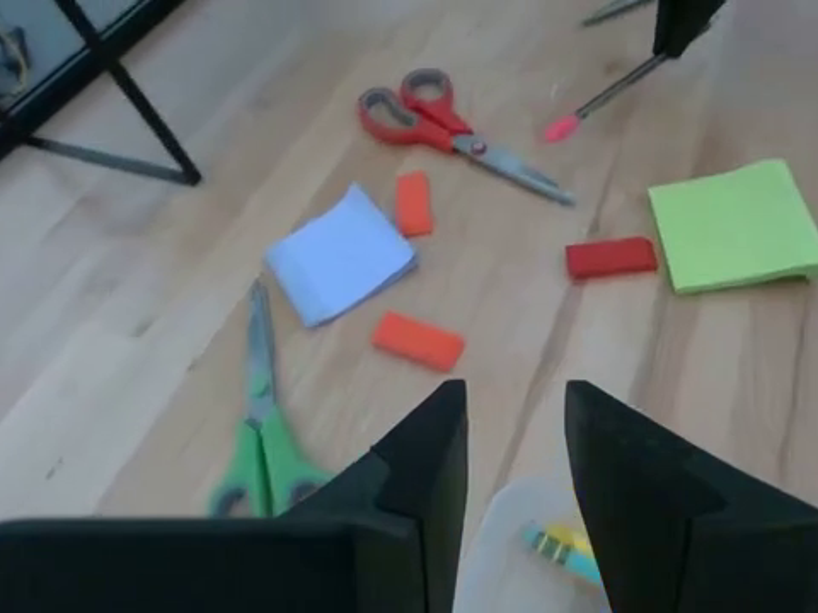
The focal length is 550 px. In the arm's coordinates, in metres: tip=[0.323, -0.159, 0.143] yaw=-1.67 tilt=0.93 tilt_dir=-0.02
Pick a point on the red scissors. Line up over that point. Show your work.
Red scissors: at (408, 118)
Going straight down, the gripper lands at: (528, 551)
Error right in the image ~ -0.072 m
Error up in the image ~ 0.299 m
Image right, in the arm's axes = (cos(yaw), sin(yaw)) = (cos(-1.67), sin(-1.67)) = (-0.099, -0.995)
Image up, in the arm's axes = (-sin(yaw), cos(yaw)) = (0.995, -0.099)
Move = error right * image right + error up * image up = -0.072 * (-0.099, -0.995) + 0.299 * (0.995, -0.099) = (0.305, 0.042) m
New position = tip + move = (0.323, -0.159) + (0.305, 0.042) = (0.628, -0.117) m
Distance to move = sqrt(0.305**2 + 0.042**2) = 0.308 m
Lined up before the move (within 0.02 m)? 0.308 >= 0.02, so no
